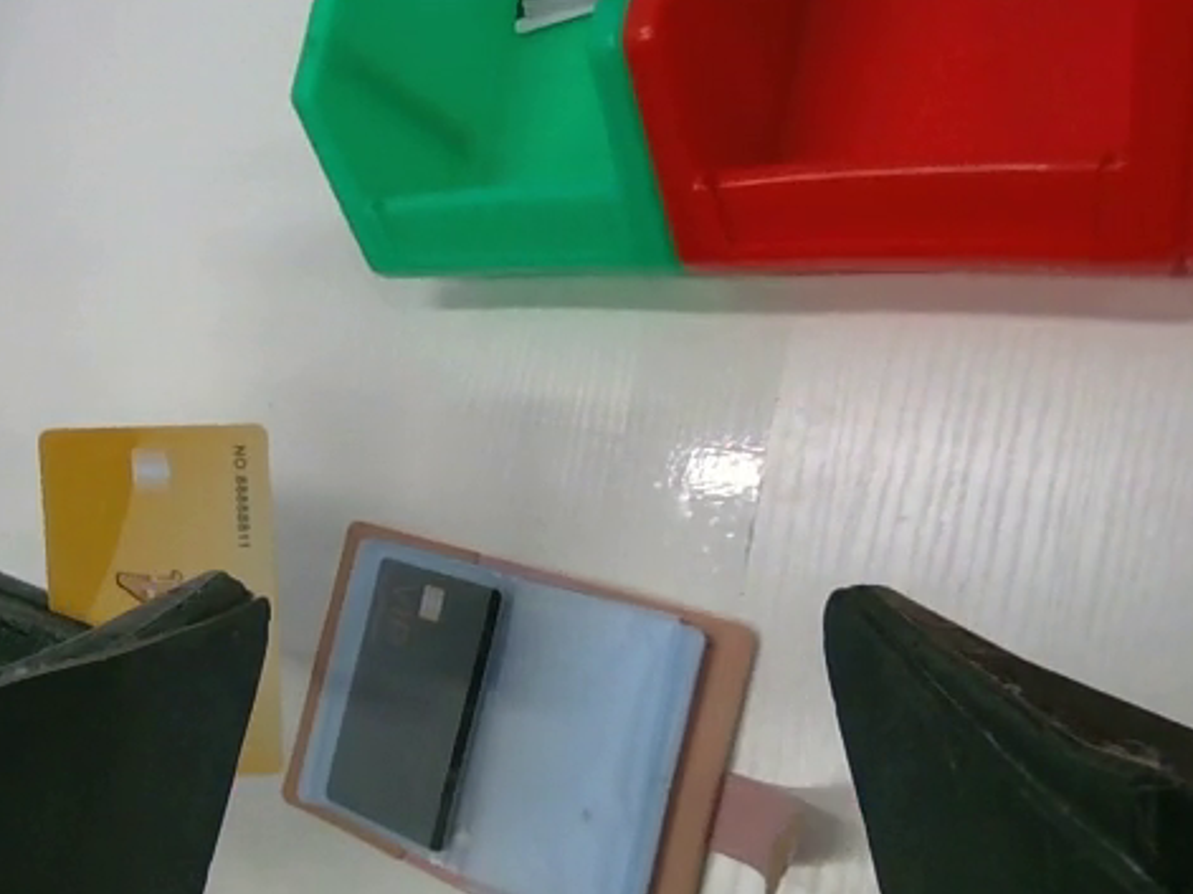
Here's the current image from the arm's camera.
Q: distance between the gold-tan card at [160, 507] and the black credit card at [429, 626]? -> 4.7 inches
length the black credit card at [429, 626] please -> 3.3 inches
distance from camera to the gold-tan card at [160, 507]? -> 9.0 inches
